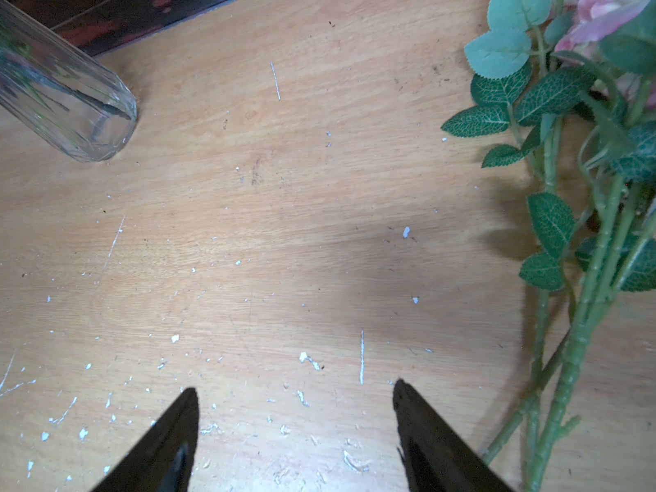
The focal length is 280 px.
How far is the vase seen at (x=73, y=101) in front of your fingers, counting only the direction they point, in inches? 10.4 in
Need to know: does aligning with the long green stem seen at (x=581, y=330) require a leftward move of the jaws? No
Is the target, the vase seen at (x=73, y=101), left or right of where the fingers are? Left
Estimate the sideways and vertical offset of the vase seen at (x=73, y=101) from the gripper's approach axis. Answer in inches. Left 9.3 in, up 3.3 in
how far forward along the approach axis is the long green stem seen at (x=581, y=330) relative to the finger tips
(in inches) 1.6 in
